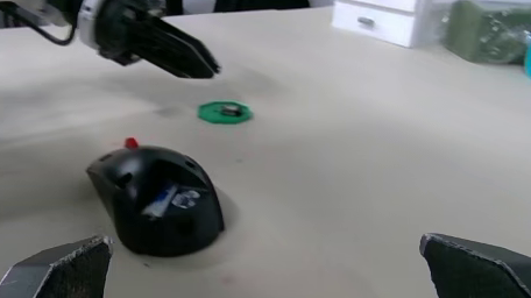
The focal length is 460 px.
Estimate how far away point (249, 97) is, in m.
0.449
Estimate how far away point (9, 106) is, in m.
0.418
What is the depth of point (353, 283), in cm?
21.9
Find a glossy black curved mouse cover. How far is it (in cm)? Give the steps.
Pixel: (158, 196)
Opposite edges: (114, 220), (208, 175)
Apparent size = sqrt((208 - 114)^2 + (220 - 175)^2) = 104 px
True size ≈ 5.9 cm
Distance = focal length * true size / apparent size = 460 * 5.9 / 104 = 26.1 cm
